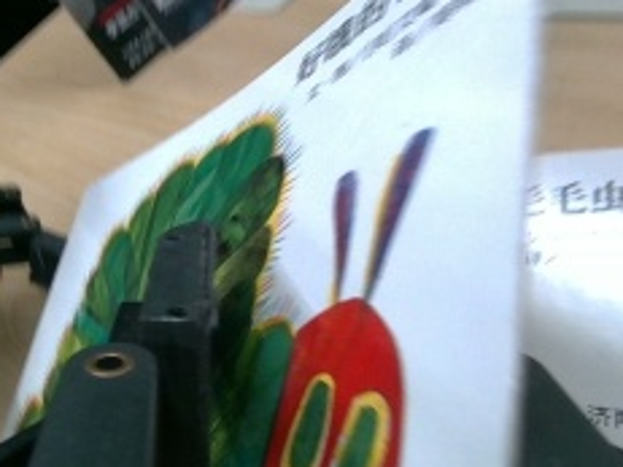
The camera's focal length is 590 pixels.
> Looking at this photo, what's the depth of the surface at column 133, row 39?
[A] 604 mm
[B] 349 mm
[B] 349 mm
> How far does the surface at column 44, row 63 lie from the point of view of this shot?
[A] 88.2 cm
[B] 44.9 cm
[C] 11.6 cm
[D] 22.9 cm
[B] 44.9 cm
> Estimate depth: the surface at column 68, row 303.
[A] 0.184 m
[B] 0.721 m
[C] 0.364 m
[A] 0.184 m
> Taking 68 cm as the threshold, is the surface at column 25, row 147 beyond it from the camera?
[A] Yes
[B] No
[B] No
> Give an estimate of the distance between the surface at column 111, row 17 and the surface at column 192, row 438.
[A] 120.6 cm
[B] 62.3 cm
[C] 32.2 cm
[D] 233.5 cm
[C] 32.2 cm
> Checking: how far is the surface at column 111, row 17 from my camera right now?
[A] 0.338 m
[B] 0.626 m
[A] 0.338 m
